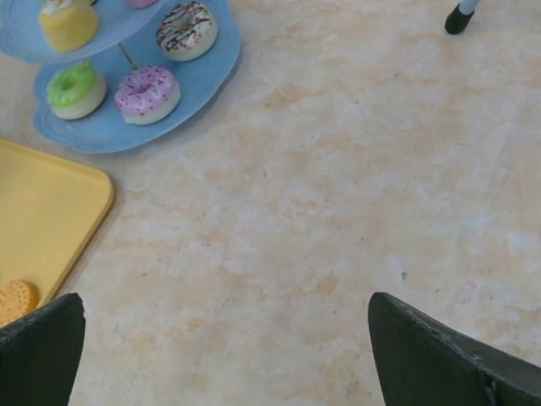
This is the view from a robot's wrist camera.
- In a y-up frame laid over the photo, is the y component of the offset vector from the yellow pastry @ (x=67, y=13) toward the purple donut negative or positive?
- negative
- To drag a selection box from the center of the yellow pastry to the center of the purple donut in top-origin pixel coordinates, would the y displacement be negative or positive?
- positive
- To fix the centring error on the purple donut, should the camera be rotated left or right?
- left
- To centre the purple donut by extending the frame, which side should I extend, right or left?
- left
